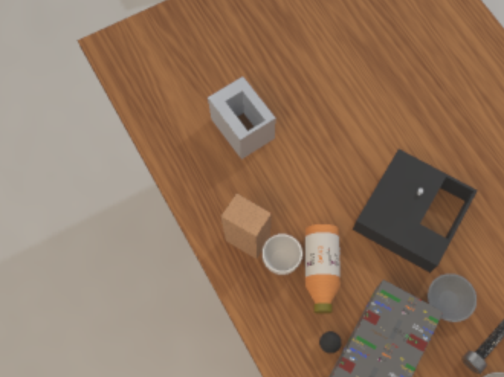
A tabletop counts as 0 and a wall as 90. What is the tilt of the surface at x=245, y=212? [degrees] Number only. 0
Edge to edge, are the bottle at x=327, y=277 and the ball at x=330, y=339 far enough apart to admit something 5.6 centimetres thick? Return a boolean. False
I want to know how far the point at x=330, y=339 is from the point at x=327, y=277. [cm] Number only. 10.2
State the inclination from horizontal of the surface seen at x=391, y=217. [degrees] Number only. 0
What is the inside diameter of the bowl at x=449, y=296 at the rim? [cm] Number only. 7.5
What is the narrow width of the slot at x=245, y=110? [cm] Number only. 3.7
